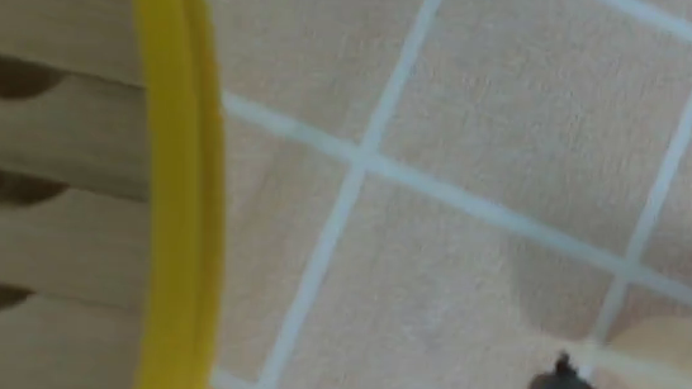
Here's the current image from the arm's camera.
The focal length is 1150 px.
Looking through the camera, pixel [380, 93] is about 18 centimetres away.
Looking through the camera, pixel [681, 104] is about 19 centimetres away.
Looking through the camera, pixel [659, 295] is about 19 centimetres away.
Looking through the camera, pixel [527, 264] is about 19 centimetres away.
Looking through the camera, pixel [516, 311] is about 19 centimetres away.
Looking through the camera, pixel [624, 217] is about 19 centimetres away.
